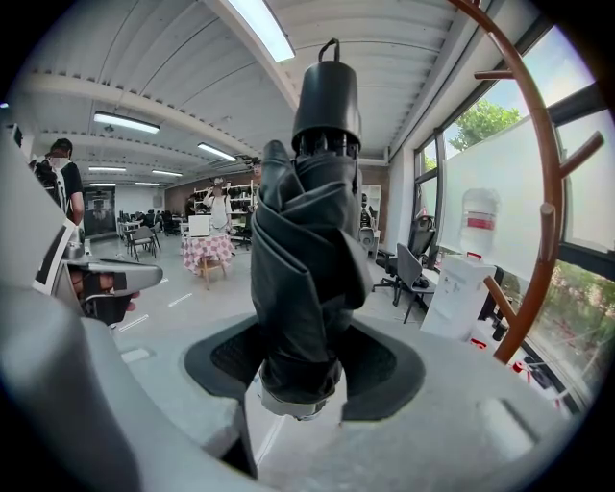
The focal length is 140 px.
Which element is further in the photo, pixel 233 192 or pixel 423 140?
pixel 233 192

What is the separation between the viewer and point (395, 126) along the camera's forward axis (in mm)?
2066

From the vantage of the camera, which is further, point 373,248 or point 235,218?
point 235,218

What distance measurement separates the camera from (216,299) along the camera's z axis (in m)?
1.59

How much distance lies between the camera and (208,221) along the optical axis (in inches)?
66.64

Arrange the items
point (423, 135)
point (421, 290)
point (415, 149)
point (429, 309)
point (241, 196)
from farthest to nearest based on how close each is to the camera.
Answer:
1. point (241, 196)
2. point (415, 149)
3. point (423, 135)
4. point (421, 290)
5. point (429, 309)

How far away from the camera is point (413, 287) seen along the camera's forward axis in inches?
47.13

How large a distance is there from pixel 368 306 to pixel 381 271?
1329mm

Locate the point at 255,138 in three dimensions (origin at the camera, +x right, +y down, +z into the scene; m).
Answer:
(-1.186, -2.533, 2.944)

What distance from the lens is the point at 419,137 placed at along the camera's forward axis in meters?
1.84

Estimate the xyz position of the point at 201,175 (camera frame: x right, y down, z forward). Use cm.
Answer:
(-385.6, -258.2, 446.9)

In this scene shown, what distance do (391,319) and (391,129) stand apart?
3.32 meters

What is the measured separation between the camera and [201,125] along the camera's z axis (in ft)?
6.59

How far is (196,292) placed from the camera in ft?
5.46

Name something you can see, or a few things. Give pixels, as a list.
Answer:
- umbrella (306,240)

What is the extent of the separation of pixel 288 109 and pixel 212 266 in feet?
9.22

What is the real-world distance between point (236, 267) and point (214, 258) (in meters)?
0.90

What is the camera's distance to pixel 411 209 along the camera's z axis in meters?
2.58
